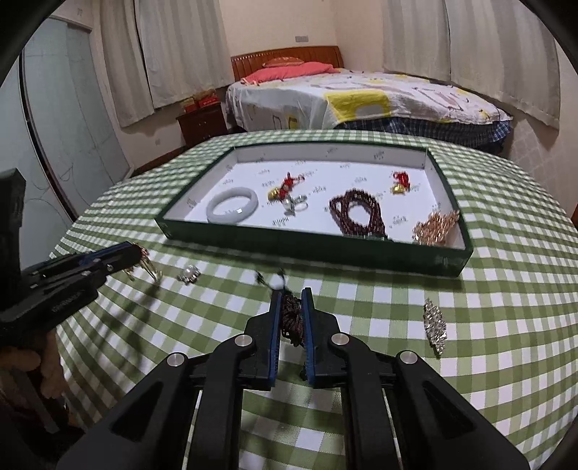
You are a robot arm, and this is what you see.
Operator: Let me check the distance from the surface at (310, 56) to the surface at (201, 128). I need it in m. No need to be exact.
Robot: They're about 1.58 meters apart.
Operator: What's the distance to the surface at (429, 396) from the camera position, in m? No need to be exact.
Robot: It's roughly 0.05 meters from the lens.
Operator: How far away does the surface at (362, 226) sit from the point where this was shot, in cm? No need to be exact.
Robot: Somewhere near 21 centimeters.
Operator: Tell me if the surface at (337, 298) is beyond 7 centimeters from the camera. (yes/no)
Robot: yes
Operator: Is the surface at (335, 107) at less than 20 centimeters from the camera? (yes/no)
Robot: no
